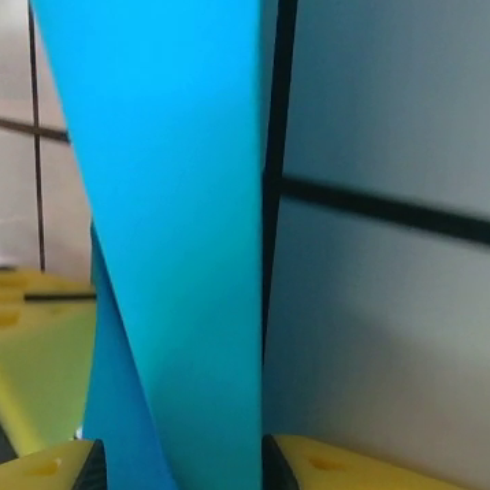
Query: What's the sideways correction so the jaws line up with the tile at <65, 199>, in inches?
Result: Left by 1.3 in
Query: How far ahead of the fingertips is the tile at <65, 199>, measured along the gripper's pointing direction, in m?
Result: Approximately 0.084 m
